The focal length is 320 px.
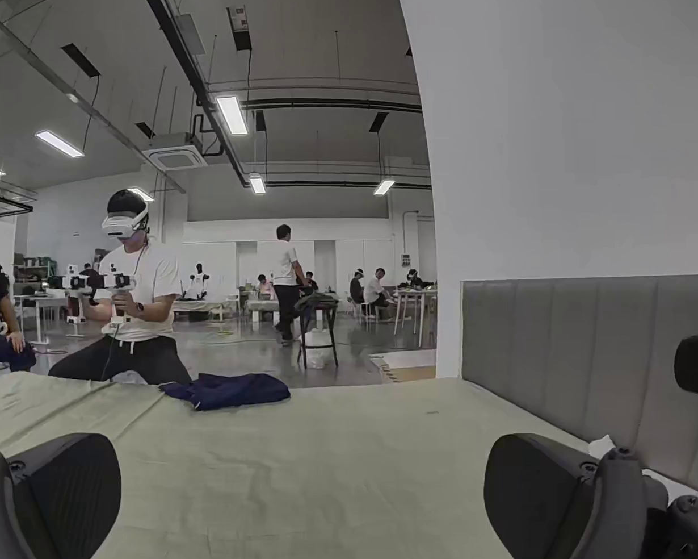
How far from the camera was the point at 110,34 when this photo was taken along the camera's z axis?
339.4 cm

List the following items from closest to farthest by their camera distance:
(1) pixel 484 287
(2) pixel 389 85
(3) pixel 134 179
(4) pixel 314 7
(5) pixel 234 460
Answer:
(5) pixel 234 460 < (1) pixel 484 287 < (4) pixel 314 7 < (2) pixel 389 85 < (3) pixel 134 179

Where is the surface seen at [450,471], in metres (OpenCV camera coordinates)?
(0.213, 0.377, 0.555)

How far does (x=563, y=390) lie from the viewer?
0.689 m

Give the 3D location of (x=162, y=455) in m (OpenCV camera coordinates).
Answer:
(-0.389, 0.383, 0.545)

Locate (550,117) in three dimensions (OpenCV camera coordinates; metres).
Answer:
(0.642, -0.494, 0.810)

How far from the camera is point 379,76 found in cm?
577.3

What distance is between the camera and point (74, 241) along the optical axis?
667.8 centimetres

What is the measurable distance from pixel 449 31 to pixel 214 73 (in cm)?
568.2

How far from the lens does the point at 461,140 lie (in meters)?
1.387

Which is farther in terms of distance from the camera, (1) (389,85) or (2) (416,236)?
(2) (416,236)

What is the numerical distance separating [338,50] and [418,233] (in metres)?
4.876

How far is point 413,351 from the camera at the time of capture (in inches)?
154.91

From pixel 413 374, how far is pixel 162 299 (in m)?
2.277

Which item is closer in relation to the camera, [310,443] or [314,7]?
[310,443]

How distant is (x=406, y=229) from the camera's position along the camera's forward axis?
828.3 cm

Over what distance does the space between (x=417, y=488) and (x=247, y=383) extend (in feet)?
2.181

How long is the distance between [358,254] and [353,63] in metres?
4.364

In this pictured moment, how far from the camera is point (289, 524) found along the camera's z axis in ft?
1.312

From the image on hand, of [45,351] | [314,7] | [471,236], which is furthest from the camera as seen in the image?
[314,7]

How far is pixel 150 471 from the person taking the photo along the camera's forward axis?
0.477 meters

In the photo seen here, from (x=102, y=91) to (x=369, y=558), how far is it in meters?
7.996

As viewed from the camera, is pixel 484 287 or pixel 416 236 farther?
pixel 416 236
